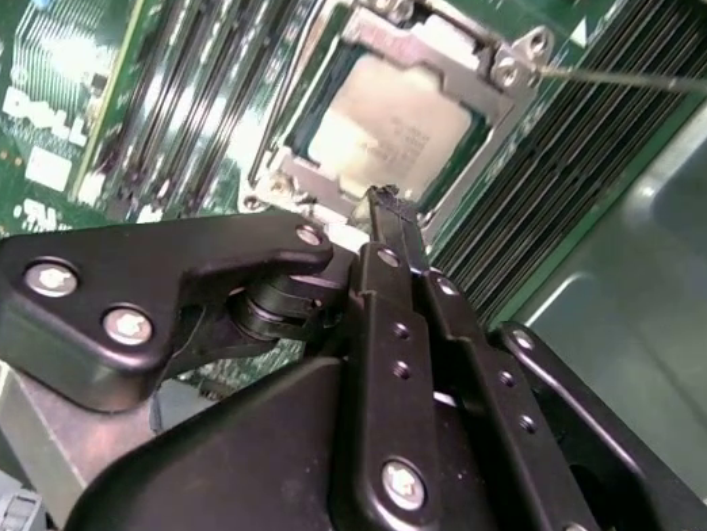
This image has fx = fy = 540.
Input: Check the photo: how much farther is the spot at pixel (642, 107) than the spot at pixel (20, 411)? Give it in inches. Digits only.
Output: 4.3
Input: Check the photo: how much farther is the spot at pixel (683, 23) than the spot at pixel (519, 465)? Give it in inches. Digits only.
Output: 3.4
Input: Check the photo: how much farther is the spot at pixel (530, 12) than the spot at pixel (130, 294)? Give it in inches. Digits only.
Output: 3.4
Input: How far does the spot at pixel (271, 73) lie from the point of view of this shot? Give it in inches. Digits only.
Output: 6.5
Input: For the log: distance between the spot at pixel (530, 12) and the spot at pixel (519, 465)? Give it in inches. Digits only.
Output: 5.5
